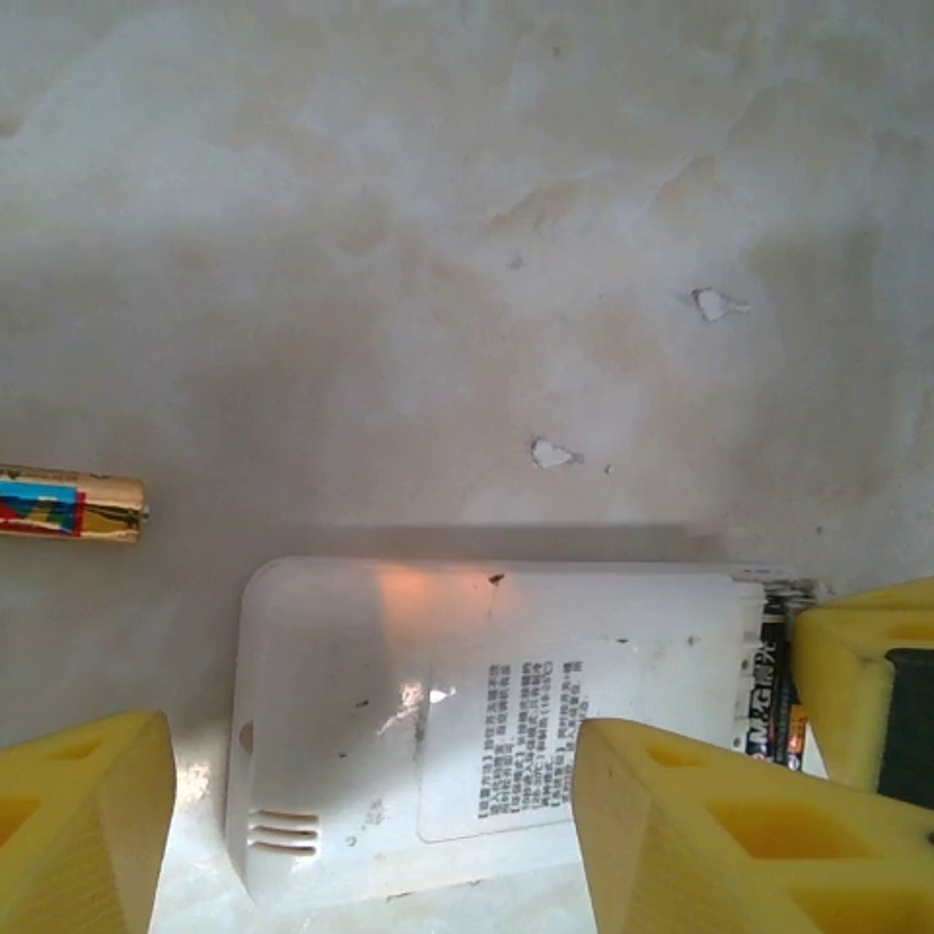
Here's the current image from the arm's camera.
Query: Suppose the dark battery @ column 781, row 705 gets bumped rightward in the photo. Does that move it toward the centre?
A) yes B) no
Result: B
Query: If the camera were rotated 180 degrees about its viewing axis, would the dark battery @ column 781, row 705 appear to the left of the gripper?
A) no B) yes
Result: B
